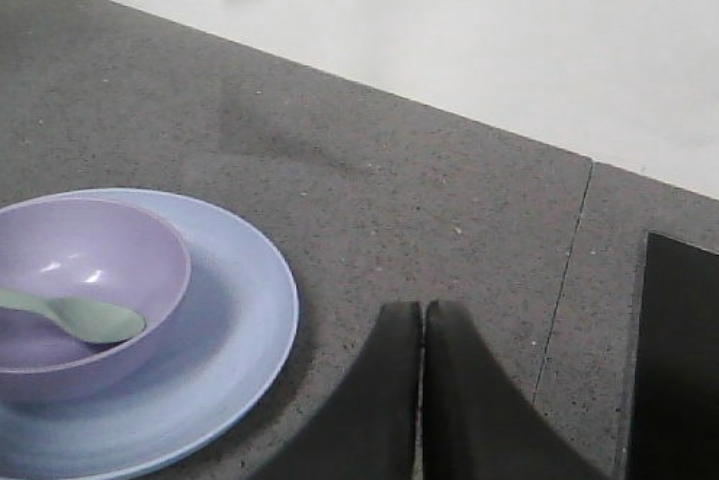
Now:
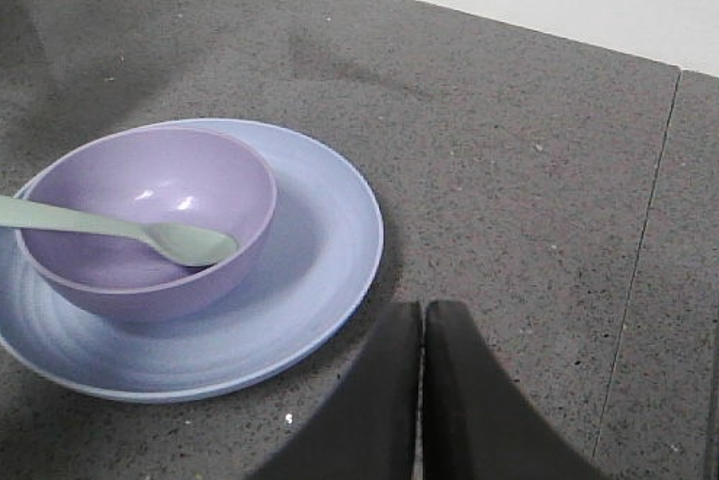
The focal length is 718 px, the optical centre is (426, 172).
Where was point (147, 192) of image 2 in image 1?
[53, 264]
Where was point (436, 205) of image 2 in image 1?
[354, 285]
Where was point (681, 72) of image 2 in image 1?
[594, 163]
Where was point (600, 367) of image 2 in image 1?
hidden
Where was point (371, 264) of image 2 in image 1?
[284, 344]
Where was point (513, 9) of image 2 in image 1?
[439, 94]
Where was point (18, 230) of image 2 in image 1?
out of view
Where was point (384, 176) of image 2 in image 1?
[303, 254]
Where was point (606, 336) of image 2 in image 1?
hidden
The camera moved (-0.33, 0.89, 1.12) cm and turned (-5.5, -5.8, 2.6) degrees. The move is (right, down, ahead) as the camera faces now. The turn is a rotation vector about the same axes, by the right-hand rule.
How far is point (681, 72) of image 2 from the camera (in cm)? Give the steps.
Match in image 1: (594, 163)
Lens distortion: small
Without the rotation = (594, 163) rotated by (5.5, 5.8, -2.6) degrees = (672, 83)
Parallax in y = 83 - 72 = 11 px
Pixels from centre = 83 - 172 = -89 px
Depth = (focal length * move down - pixels from centre * move ahead) / parallax = (718 * 0.89 - (-89) * 1.12) / 11 = (639.02 - (-99.68)) / 11 = 738.7 / 11 = 67.2 cm
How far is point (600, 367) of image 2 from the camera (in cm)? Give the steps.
Match in image 1: hidden, so can't triangulate
Depth by eye ≈ 41.1 cm
